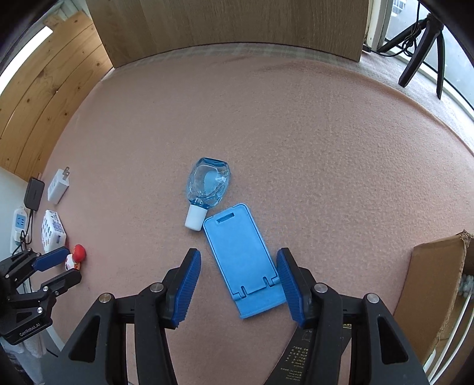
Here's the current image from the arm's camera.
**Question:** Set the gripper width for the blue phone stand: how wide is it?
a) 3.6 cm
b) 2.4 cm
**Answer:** a

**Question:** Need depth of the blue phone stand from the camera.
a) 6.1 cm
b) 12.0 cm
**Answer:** b

